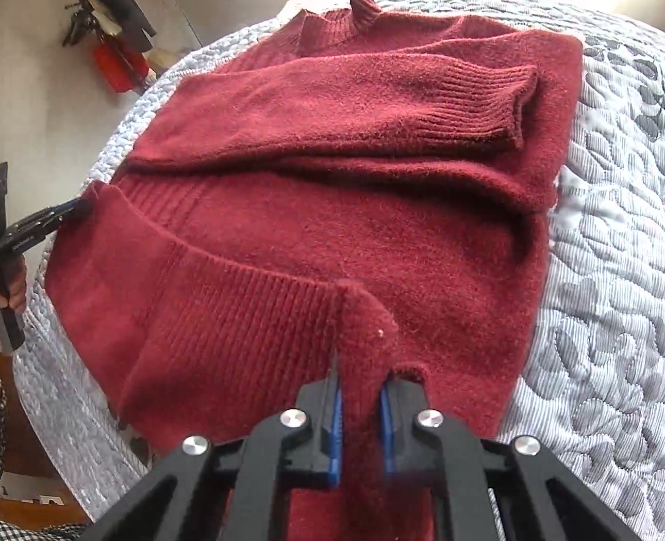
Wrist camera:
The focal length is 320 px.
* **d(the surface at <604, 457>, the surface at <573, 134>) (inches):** 7.6
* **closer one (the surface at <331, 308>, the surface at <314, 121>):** surface at <331, 308>
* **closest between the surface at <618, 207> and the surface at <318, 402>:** surface at <318, 402>
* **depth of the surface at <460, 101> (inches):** 6.8
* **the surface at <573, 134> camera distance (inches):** 5.7
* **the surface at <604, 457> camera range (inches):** 3.6
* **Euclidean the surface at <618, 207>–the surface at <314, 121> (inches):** 8.3
